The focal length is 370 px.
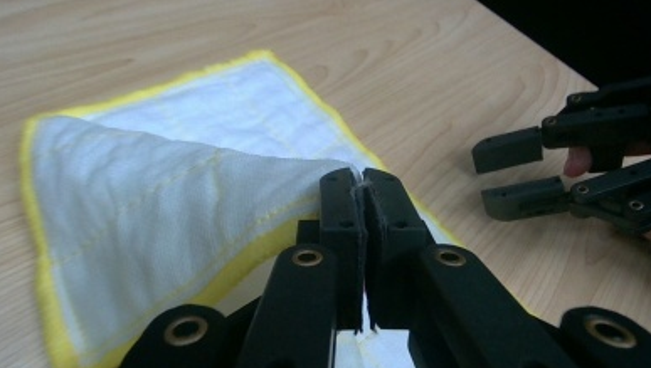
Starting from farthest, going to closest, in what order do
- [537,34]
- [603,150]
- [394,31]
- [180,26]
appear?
[537,34], [394,31], [180,26], [603,150]

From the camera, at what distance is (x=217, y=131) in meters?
0.21

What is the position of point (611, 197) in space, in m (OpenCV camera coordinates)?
(0.140, 0.007, 0.178)

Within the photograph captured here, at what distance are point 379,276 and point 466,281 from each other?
21mm

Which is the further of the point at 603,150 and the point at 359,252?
the point at 603,150

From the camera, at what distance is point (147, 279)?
0.14m

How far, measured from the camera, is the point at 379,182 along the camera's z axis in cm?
10.5

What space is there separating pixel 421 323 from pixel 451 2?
1.385ft

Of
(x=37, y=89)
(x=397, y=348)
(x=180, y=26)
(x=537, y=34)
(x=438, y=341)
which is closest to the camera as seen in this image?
(x=438, y=341)

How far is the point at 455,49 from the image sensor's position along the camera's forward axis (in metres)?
0.35

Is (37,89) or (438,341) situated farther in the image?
(37,89)

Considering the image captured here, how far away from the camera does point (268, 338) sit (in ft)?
0.17

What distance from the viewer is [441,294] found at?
2.47 inches

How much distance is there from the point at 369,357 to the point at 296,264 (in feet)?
0.37

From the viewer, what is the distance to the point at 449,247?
0.08m

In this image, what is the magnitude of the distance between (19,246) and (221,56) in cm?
16.3

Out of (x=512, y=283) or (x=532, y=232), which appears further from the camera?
(x=532, y=232)

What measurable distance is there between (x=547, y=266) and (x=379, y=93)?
0.16 m

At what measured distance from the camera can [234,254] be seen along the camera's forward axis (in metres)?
0.13

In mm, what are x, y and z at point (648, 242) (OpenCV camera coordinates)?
(234, 43, 264)

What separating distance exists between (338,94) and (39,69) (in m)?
0.18

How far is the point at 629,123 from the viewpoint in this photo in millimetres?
201

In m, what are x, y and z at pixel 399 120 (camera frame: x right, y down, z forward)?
(0.053, -0.046, 0.266)
